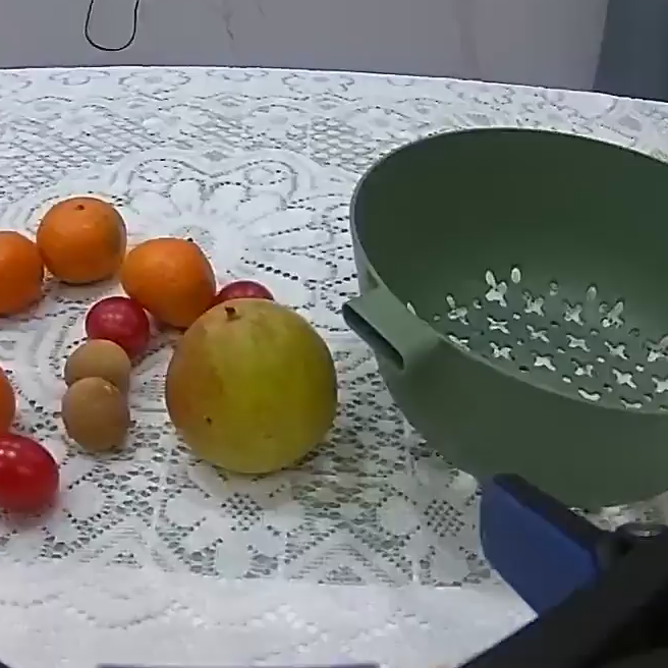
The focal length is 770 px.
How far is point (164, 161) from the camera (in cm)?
51.4
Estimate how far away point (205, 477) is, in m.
0.293
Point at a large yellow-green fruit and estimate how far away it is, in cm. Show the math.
Location: (251, 391)
Endpoints: (190, 327), (312, 449)
Size in the image = √((312 − 190)² + (449 − 327)²) = 173 px
True size ≈ 6.2 cm
Distance = focal length × true size ÷ size in the image = 770 × 6.2 ÷ 173 = 27.6 cm
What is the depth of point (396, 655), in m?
0.228
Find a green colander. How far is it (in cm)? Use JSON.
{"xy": [573, 313], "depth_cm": 36.9}
